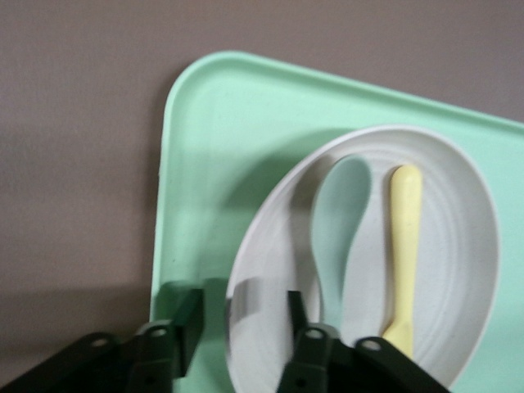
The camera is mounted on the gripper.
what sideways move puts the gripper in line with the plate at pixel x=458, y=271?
The lateral shift required before the jaws line up with the plate is 147 millimeters right.
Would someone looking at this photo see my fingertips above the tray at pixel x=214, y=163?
No.
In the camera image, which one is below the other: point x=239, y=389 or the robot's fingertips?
In the camera image, point x=239, y=389 is below the robot's fingertips.
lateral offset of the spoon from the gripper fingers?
Measured sideways from the fingers, the position of the spoon is 47 millimeters right.
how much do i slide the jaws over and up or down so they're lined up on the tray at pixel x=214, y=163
The gripper is lined up with the tray once it moves 14 millimeters left and 81 millimeters up.
